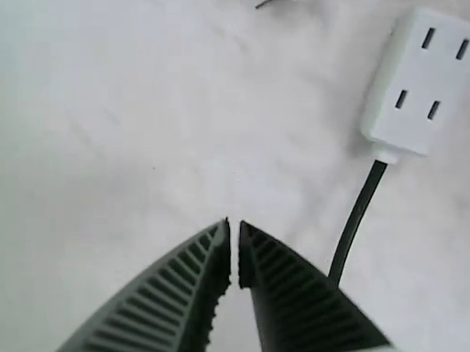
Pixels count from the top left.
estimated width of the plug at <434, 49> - 33 mm
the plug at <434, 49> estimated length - 61 mm
